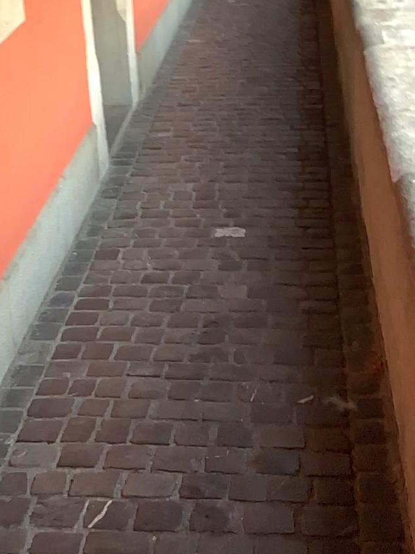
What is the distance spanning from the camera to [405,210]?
7.10ft

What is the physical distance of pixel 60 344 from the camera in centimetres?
291

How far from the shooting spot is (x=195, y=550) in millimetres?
2106

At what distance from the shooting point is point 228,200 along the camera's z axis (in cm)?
384

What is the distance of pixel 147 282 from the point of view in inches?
128

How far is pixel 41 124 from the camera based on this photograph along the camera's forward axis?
11.0ft

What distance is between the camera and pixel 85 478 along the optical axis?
2.34 m

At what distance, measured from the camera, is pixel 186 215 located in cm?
375

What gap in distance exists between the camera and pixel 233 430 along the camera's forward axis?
8.14 feet
